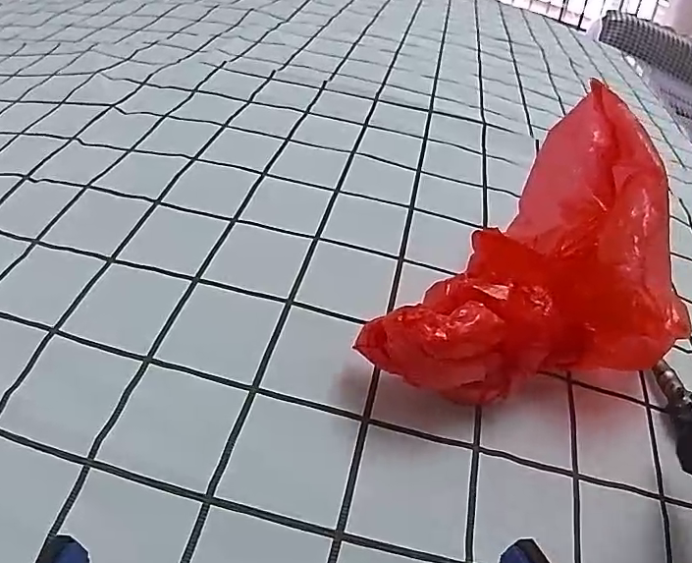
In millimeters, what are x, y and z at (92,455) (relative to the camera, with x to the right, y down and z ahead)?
(-78, 52, 167)

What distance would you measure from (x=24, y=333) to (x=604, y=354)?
20.7cm

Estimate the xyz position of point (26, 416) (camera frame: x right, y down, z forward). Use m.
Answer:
(-0.104, 0.041, 0.173)

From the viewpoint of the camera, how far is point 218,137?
340 mm

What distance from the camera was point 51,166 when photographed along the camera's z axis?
294mm

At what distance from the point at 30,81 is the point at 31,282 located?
250mm

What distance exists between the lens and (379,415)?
200 mm

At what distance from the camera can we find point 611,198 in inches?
8.01

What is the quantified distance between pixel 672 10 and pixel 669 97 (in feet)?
5.999

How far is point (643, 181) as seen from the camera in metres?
0.200

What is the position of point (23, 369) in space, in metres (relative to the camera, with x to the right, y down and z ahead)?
(-0.112, 0.028, 0.187)

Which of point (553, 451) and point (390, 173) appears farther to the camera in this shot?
point (390, 173)

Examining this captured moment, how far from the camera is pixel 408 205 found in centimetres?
31.3

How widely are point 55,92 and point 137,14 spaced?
0.737ft

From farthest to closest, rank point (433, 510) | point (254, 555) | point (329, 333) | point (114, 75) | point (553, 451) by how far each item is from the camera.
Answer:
point (114, 75) > point (329, 333) > point (553, 451) > point (433, 510) > point (254, 555)

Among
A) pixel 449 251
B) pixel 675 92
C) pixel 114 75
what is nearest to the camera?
pixel 449 251

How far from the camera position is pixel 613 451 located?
0.206 meters

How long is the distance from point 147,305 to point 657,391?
0.713 feet

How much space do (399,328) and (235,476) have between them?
66mm

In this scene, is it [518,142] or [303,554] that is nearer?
[303,554]

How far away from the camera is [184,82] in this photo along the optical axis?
1.324 ft

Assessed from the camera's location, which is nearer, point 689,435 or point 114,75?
point 689,435

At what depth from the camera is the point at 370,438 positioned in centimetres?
19.2
